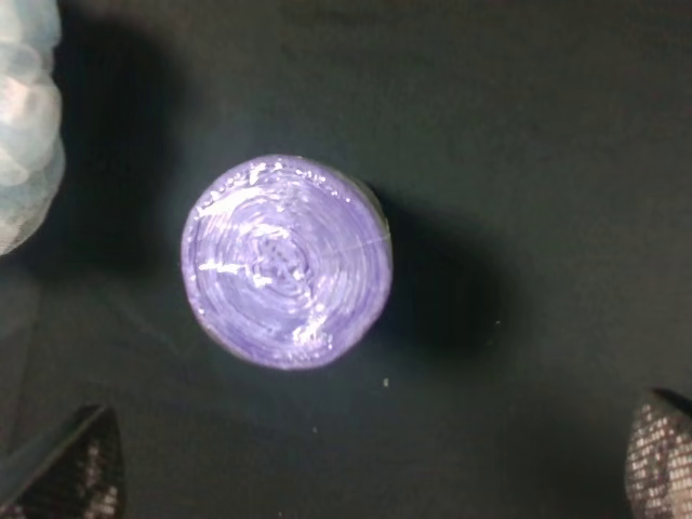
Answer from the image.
Q1. Along the viewing direction, how far away is point <492, 466>? A rough figure will do. Write numbers in words.
A1. Thirty-two centimetres.

Q2. how far away is point <423, 289> from the camera in this shot
A rough figure will do. Write numbers in words.
A2. Thirty-one centimetres.

Q3. Can you tell how far point <234, 30> is from the camera? A rough figure will do. Write numbers in words.
A3. Thirty-one centimetres.

Q4. Please compute the straight-line distance between point <602, 291> and point <144, 433>. A rough figure will do. Write numbers in words.
A4. Twenty-three centimetres.

Q5. Please compute the straight-line distance between point <423, 289> and point <234, 30>. A rough figure will do. Write numbers in words.
A5. Fifteen centimetres.

Q6. If I drew a straight line from point <527, 175> to point <162, 248>, how long would it be? A rough figure will do. Write numbers in words.
A6. Eighteen centimetres.

Q7. Find the depth of point <527, 175>. A rough figure will do. Write numbers in words.
A7. Thirty-one centimetres.

Q8. Estimate how far from the lens point <602, 291> is. A rough figure will do. Write numbers in words.
A8. Thirty-one centimetres.

